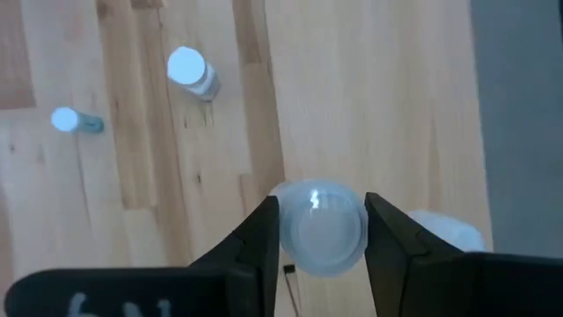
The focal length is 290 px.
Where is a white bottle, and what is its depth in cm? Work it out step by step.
Location: (321, 230)
Endpoints: (314, 180), (333, 276)
Span in the image = sqrt((333 - 314)**2 + (276 - 180)**2) = 98 px
Physical span ~ 3.3 cm
Depth = focal length * physical span / span in the image = 290 * 3.3 / 98 = 9.8 cm
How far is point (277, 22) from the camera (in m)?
0.250
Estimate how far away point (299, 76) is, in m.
0.253
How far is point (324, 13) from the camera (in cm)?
25.5
